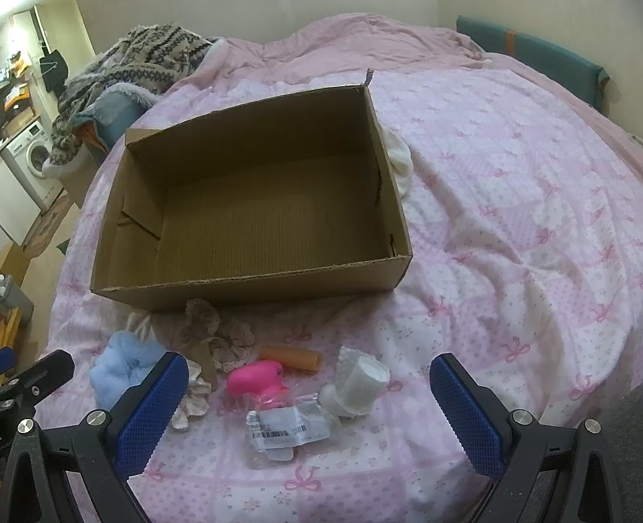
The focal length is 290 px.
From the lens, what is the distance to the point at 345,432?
185 millimetres

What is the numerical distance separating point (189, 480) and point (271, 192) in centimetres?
31.3

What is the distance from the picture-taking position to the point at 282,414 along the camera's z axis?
181mm

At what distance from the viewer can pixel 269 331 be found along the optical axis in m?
0.263

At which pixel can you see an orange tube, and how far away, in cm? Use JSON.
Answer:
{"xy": [292, 357], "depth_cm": 22.7}

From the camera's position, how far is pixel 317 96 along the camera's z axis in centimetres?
25.8

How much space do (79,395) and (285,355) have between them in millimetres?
263

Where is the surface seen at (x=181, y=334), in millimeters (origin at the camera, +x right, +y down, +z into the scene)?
(-140, 73, 263)

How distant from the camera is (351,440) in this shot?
0.178m

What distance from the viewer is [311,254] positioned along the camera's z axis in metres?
0.304

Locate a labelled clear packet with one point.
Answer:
[285, 431]

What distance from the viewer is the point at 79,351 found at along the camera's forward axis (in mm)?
263

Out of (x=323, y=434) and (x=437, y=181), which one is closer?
(x=323, y=434)

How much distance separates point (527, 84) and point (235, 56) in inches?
44.16

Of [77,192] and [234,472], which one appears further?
[77,192]

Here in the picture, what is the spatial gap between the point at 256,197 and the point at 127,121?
0.537 m

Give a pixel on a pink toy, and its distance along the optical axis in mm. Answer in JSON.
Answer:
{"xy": [257, 379], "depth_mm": 200}

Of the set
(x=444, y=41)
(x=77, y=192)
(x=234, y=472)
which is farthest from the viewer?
(x=444, y=41)

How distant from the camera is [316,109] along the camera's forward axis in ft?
0.902

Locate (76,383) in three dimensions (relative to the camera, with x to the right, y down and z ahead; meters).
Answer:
(-0.297, 0.145, 0.236)
